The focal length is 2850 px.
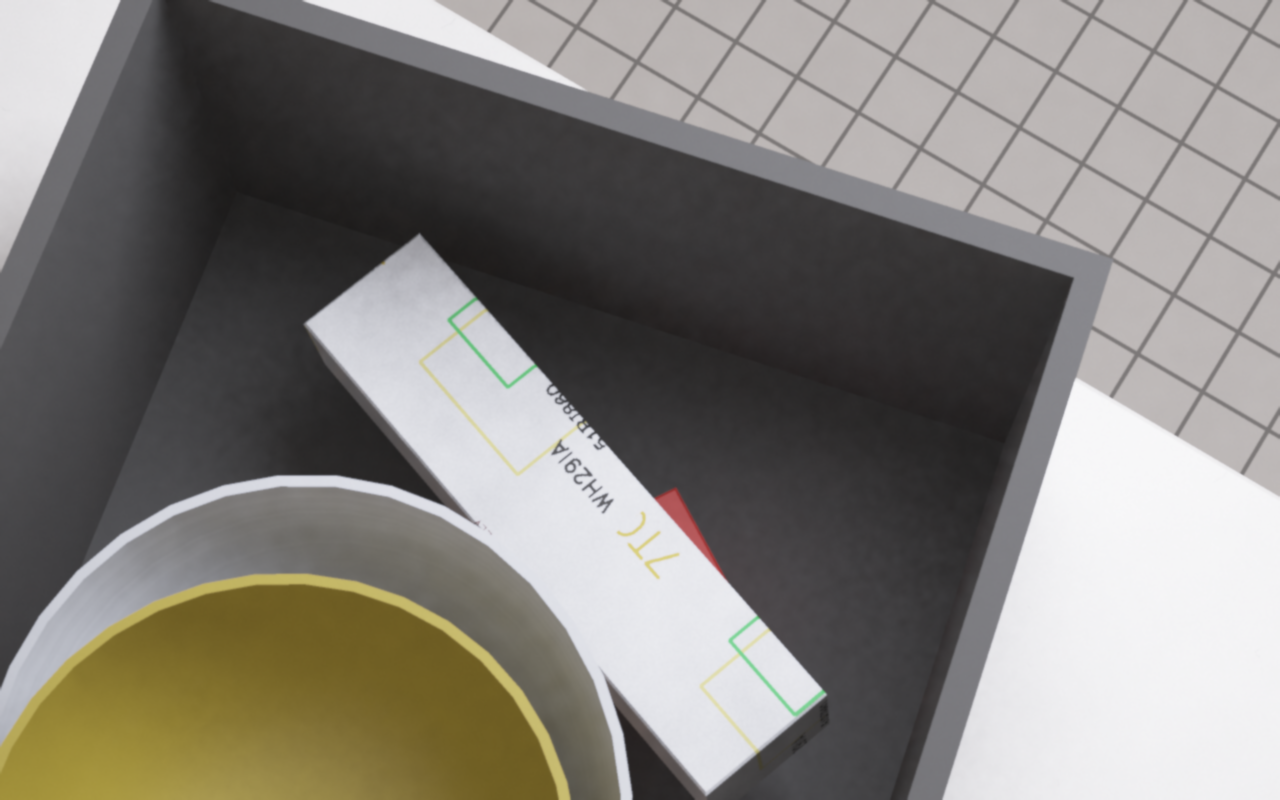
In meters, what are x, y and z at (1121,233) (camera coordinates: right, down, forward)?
(0.316, -0.109, 1.869)

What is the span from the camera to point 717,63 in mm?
1906

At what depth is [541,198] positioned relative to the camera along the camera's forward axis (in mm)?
903

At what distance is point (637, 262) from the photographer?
0.929 metres

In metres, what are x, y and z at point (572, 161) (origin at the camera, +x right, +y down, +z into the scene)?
(-0.020, -0.072, 0.863)

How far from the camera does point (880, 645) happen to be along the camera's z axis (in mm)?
953

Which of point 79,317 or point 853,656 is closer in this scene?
point 79,317

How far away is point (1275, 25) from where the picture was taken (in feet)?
6.278

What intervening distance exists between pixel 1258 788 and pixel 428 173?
1.114ft

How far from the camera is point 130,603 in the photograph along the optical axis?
2.740ft

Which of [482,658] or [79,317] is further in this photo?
[79,317]

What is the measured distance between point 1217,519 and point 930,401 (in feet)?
0.350

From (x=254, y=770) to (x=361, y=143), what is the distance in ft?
0.675

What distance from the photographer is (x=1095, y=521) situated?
969mm

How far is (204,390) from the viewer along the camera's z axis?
980 mm

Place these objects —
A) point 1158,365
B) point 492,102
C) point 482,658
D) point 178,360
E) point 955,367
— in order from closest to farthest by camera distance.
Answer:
point 482,658 < point 492,102 < point 955,367 < point 178,360 < point 1158,365

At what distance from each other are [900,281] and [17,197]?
1.089ft

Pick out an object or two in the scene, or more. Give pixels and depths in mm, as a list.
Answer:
- box (571,523): 878 mm
